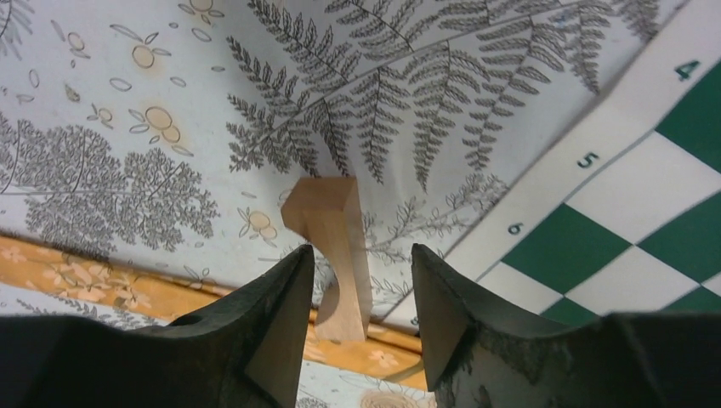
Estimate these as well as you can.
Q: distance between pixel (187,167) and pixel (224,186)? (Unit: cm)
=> 1.8 centimetres
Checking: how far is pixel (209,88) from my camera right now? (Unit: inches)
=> 5.5 inches
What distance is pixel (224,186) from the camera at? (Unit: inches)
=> 6.5 inches
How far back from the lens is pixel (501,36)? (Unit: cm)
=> 11.5 centimetres
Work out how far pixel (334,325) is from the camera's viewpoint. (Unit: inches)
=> 6.7 inches
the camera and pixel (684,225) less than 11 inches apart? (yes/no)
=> Yes
